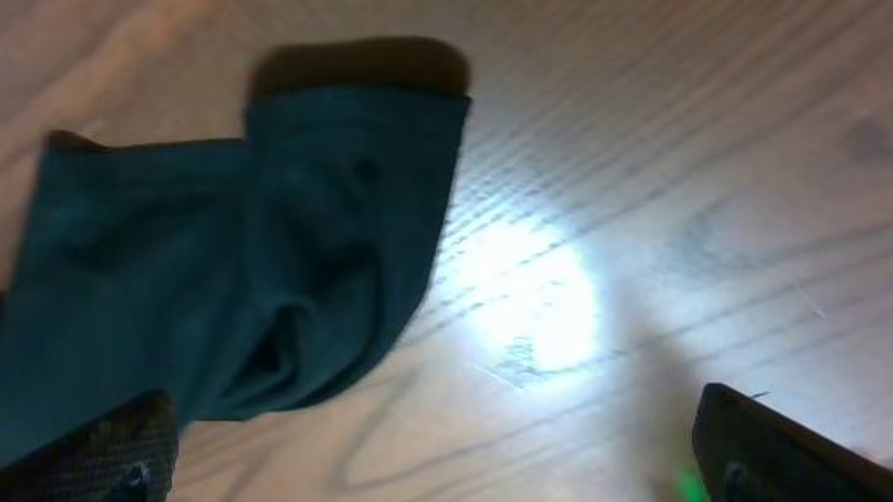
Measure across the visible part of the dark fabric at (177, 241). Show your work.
True size ≈ 13.3 cm
Endpoints: (153, 146), (222, 418)
Size in pixels = sqrt((222 - 153)^2 + (418 - 146)^2) = 281 px
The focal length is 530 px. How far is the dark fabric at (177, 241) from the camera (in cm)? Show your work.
Distance from the camera = focal length * true size / size in pixels = 530 * 13.3 / 281 = 25.1 cm
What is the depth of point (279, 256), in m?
0.23
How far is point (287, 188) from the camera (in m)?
0.22
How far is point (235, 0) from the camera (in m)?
0.20
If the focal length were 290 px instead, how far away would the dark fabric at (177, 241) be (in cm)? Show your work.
Distance from the camera = focal length * true size / size in pixels = 290 * 13.3 / 281 = 13.7 cm
